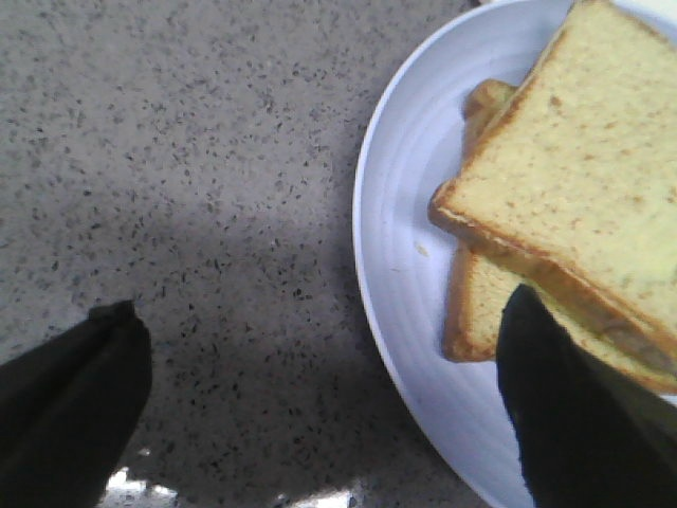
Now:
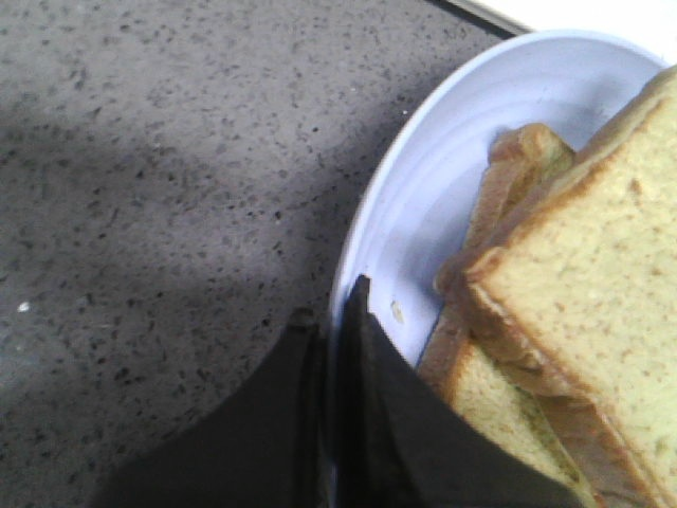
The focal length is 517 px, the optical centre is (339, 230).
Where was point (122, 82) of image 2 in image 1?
[294, 104]
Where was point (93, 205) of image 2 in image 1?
[279, 181]
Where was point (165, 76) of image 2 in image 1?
[321, 98]
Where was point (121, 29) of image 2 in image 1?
[293, 71]
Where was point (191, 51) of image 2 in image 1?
[337, 80]
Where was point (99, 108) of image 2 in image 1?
[281, 121]
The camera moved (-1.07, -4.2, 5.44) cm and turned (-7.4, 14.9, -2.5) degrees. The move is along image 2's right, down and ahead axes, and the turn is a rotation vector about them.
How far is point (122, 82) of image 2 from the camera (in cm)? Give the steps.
In image 1: (294, 104)
Lens distortion: small
Corrected for the turn = (294, 104) rotated by (7.4, -14.9, 2.5) degrees = (155, 15)
Disparity in y = 15 − 82 = -67 px
Pixels from centre = 15 − 230 = -215 px
Depth = (focal length × move down − pixels from centre × move ahead) ÷ disparity = (517 × (-4.2) − (-215) × 5.44) ÷ (-67) = (-2171.4 − (-1169.6)) ÷ (-67) = -1001.8 ÷ (-67) = 15.0 cm
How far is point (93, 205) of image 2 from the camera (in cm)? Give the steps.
In image 1: (279, 181)
Lens distortion: small
Corrected for the turn = (279, 181) rotated by (7.4, -14.9, 2.5) degrees = (136, 100)
Disparity in y = 100 − 205 = -105 px
Pixels from centre = 100 − 230 = -130 px
Depth = (focal length × move down − pixels from centre × move ahead) ÷ disparity = (517 × (-4.2) − (-130) × 5.44) ÷ (-105) = (-2171.4 − (-707.2)) ÷ (-105) = -1464.2 ÷ (-105) = 13.9 cm
